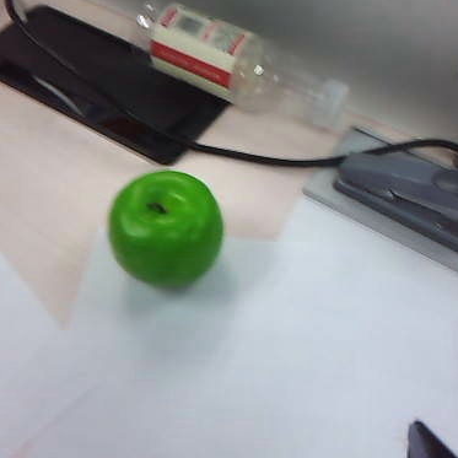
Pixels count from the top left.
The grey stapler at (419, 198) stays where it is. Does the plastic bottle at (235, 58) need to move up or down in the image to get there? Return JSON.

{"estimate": "down"}

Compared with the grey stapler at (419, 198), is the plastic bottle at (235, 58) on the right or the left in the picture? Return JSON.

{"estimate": "left"}

